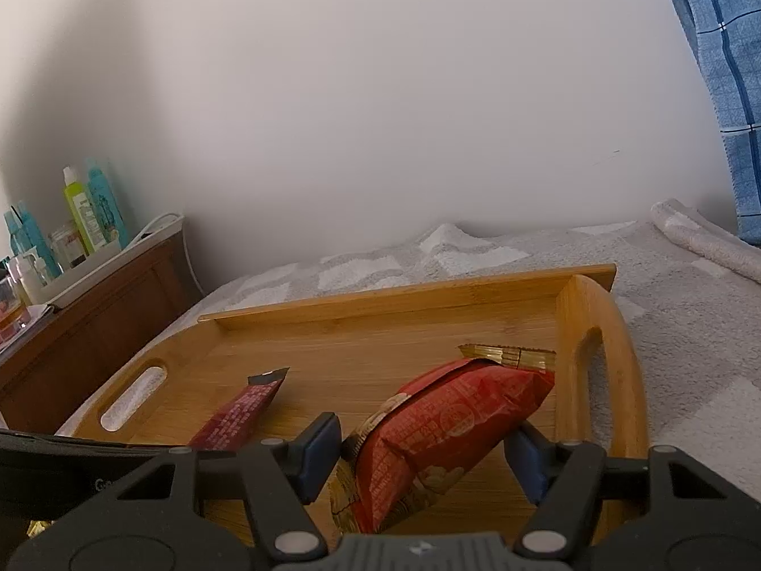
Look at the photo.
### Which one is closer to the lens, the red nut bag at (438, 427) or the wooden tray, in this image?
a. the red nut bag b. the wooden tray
a

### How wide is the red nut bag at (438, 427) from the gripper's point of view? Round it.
3 cm.

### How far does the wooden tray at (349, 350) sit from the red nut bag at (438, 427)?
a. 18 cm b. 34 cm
a

